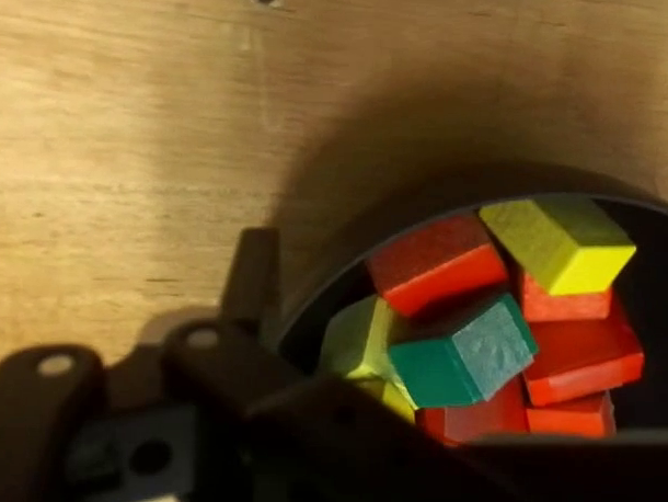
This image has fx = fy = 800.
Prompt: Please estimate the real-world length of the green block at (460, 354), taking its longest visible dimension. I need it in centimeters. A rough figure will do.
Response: It's about 4 cm long.

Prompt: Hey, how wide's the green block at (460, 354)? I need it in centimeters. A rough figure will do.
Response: It's about 3 cm across.

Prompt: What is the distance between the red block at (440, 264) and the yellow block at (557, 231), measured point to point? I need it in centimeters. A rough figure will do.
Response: Around 4 cm, point to point.

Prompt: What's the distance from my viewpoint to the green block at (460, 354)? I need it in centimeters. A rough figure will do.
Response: It's 25 cm away.

